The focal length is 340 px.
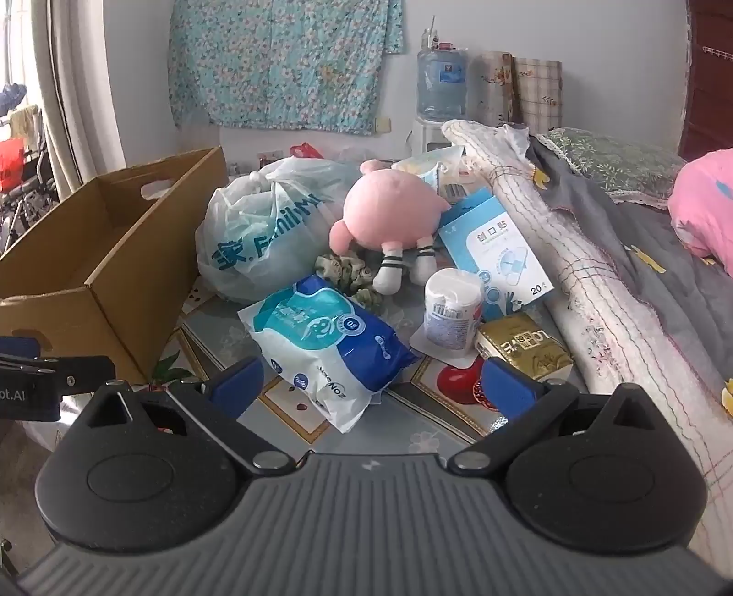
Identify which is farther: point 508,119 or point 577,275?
point 508,119

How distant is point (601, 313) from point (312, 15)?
1.919 m

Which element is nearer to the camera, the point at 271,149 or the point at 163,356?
the point at 163,356

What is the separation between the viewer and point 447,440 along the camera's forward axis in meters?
0.228

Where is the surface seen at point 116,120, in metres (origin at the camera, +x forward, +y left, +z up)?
(1.147, 1.208, 0.746)

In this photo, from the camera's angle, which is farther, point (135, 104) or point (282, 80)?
point (282, 80)

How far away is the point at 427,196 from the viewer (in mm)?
334

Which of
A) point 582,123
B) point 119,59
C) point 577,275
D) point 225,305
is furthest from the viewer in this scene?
point 582,123

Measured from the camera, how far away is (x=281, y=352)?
0.250m

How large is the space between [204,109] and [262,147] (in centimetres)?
44.7

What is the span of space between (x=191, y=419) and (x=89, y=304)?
229 mm

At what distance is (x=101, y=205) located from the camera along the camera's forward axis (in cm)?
50.4

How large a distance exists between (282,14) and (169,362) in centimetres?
189.1

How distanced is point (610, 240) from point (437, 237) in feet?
0.701

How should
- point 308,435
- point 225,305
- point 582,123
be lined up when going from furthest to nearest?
1. point 582,123
2. point 225,305
3. point 308,435

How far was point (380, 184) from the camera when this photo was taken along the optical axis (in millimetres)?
321

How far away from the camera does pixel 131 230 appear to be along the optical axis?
26.0 centimetres

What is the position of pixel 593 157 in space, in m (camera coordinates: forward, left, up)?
(0.602, -0.480, 0.267)

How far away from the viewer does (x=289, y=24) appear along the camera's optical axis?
1436 mm

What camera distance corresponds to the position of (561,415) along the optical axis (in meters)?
0.066

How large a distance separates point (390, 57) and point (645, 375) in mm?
1876

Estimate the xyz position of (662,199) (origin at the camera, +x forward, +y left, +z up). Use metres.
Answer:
(0.523, -0.618, 0.172)

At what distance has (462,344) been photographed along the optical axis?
0.280 meters
